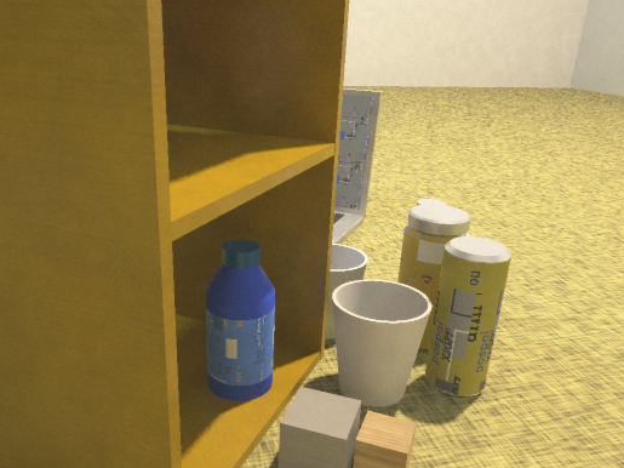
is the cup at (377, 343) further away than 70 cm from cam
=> No.
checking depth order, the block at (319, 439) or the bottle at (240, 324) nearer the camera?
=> The block.
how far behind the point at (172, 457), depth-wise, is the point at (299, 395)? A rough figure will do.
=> 11 cm.
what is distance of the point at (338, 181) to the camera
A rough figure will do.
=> 97 cm.
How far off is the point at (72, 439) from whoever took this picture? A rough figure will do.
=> 33 cm.
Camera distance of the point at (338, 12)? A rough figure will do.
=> 45 cm.
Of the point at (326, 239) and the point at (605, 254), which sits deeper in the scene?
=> The point at (605, 254).
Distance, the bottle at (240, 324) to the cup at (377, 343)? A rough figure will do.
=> 11 cm.
